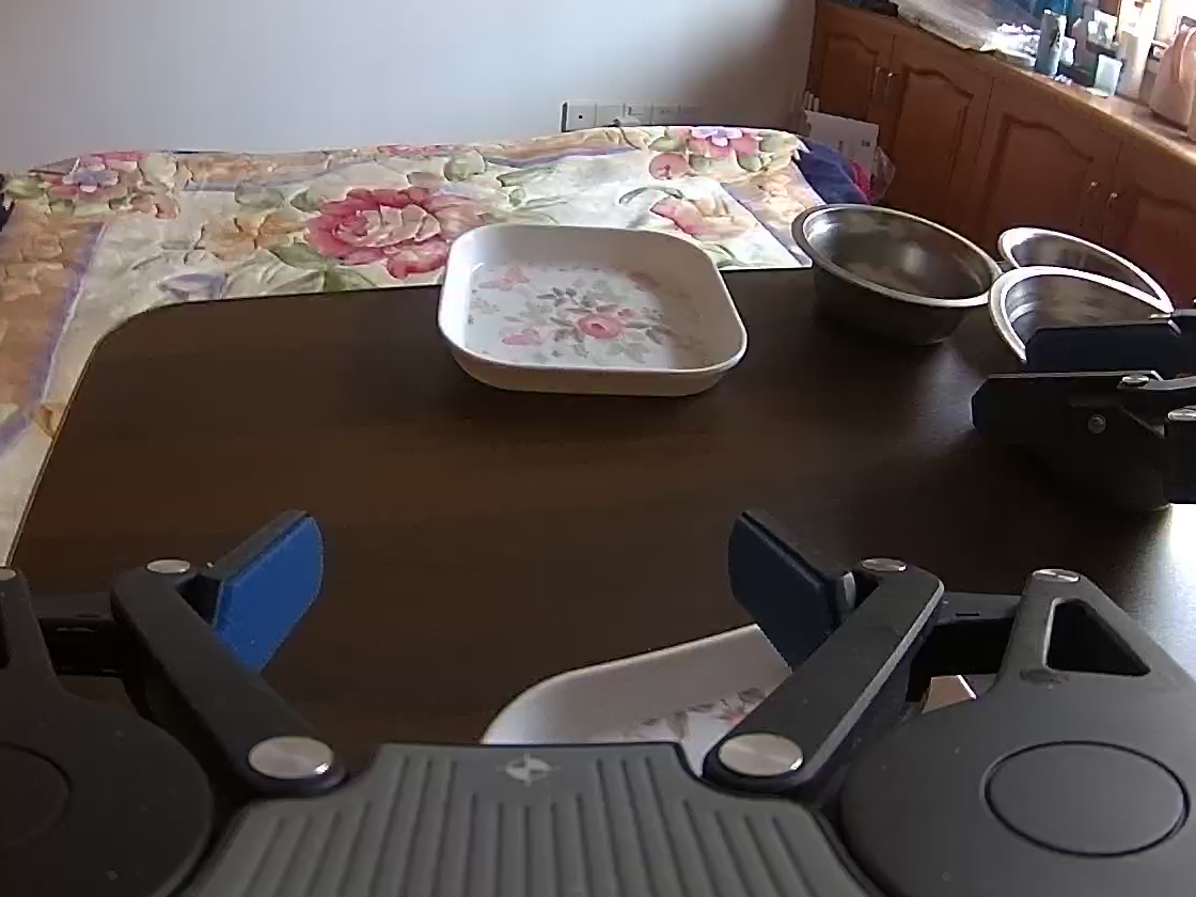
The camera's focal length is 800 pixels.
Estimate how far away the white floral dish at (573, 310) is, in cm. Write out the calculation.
Actual size ≈ 15.0 cm
Opposite edges: (440, 303), (738, 316)
Apparent size = √((738 - 440)² + (316 - 303)²) = 298 px
Distance from the camera = focal length × actual size / apparent size = 800 × 15.0 / 298 = 40.3 cm
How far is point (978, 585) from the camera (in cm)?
26.9
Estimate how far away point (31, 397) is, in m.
0.680
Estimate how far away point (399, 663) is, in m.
0.238
